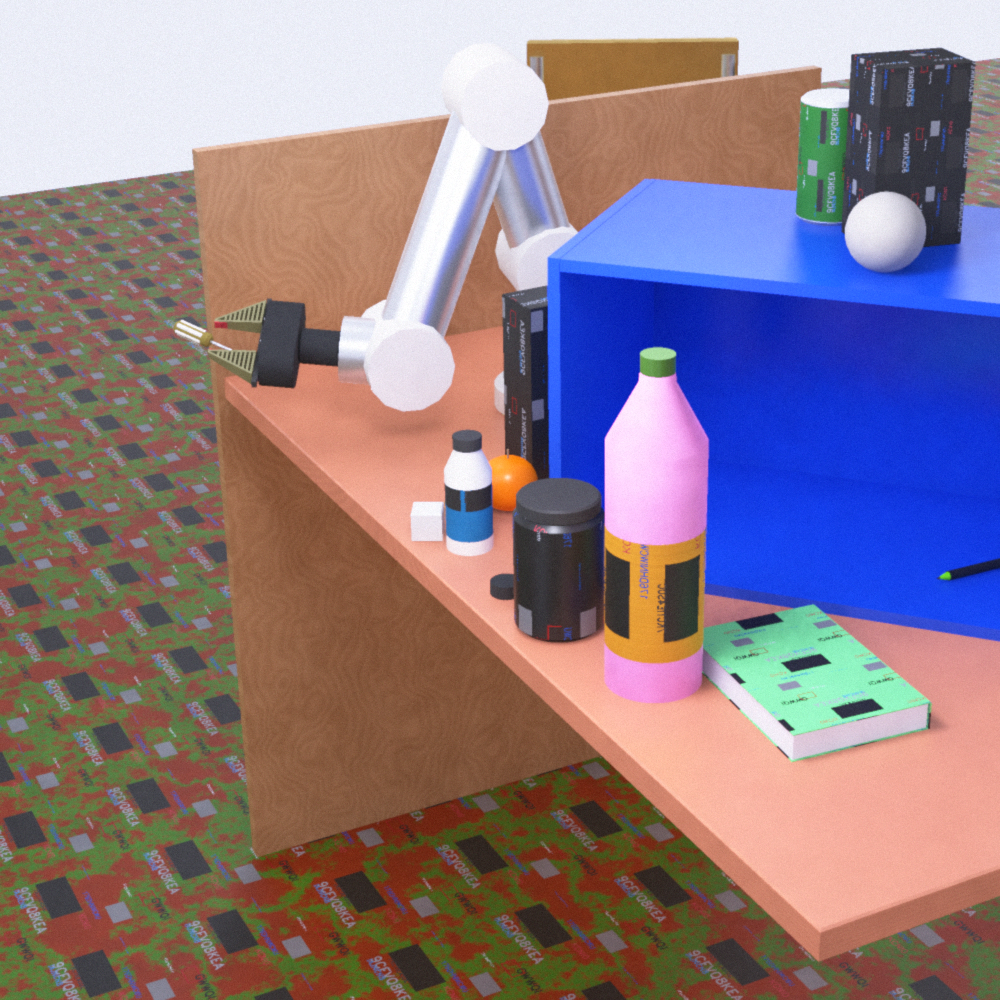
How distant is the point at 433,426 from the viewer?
7.502 feet

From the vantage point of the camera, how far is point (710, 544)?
1951 millimetres

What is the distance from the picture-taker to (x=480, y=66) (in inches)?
83.18

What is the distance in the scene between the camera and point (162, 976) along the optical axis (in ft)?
8.229

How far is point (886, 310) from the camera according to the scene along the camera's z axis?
2.004 m

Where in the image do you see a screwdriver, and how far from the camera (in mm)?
(195,334), 2200 mm

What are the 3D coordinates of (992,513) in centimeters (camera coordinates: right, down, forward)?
(51.5, 1.4, 200.6)

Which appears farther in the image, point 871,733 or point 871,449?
point 871,449

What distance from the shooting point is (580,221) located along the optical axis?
2607 mm

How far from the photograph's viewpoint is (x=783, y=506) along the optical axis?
2.032 metres

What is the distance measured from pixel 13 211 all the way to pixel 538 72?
8.473 feet

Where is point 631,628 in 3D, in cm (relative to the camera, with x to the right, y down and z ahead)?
(11.4, 11.2, 166.6)

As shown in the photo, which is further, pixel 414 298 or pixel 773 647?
pixel 414 298

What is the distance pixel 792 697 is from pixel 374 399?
884 millimetres

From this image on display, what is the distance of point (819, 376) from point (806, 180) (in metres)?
0.267

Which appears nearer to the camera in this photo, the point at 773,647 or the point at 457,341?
the point at 773,647

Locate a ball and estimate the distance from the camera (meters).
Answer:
[885, 232], 1.695 meters

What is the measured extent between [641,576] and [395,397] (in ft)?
1.991

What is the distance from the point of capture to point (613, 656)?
1.693 m
